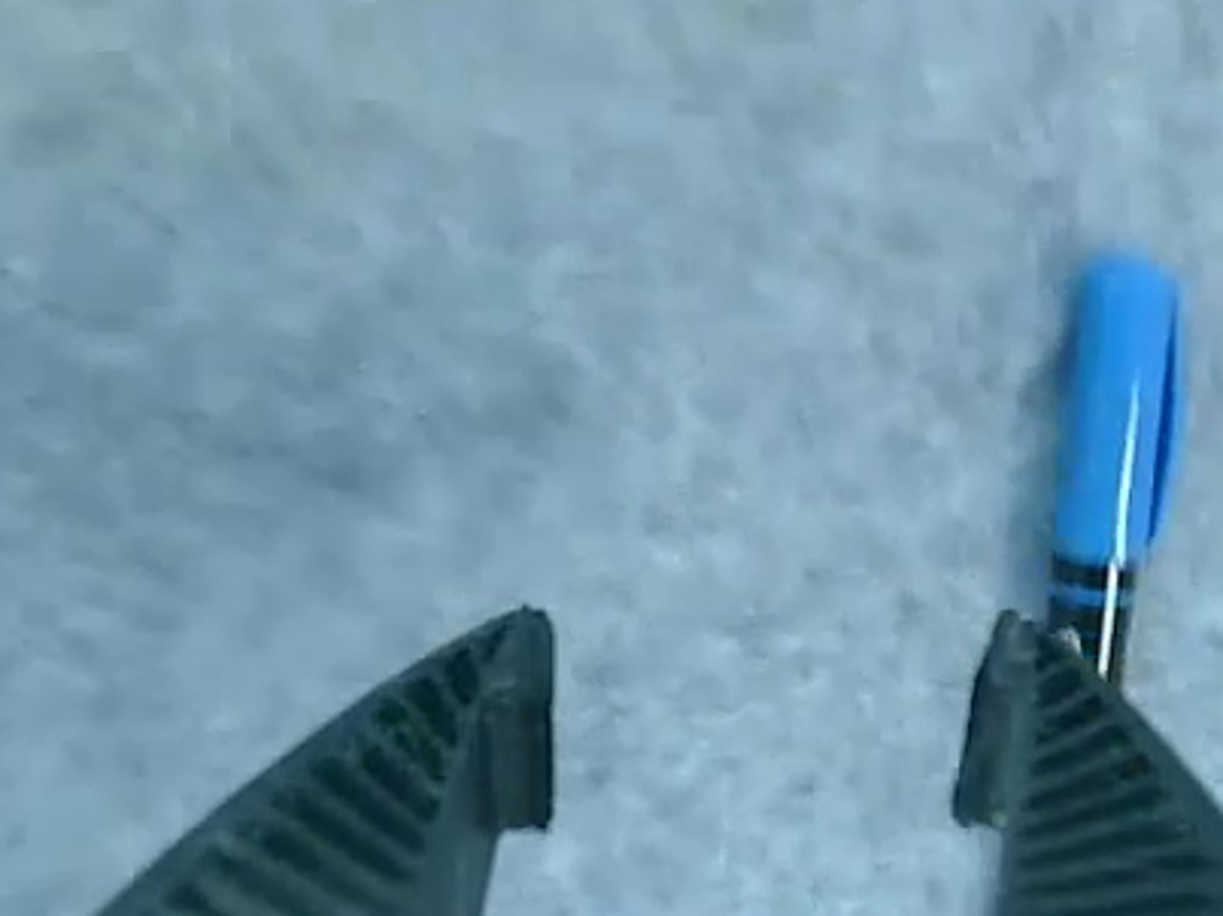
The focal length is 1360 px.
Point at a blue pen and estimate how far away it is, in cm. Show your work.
Location: (1127, 389)
Opposite edges: (1059, 461), (1174, 472)
Span in the image = √((1174 - 1059)² + (472 - 461)²) = 116 px
Real span ≈ 1.5 cm
Depth = focal length · real span / span in the image = 1360 · 1.5 / 116 = 17.6 cm
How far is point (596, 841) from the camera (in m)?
0.189
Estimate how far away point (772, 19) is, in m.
0.184
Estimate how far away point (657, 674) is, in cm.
18.7
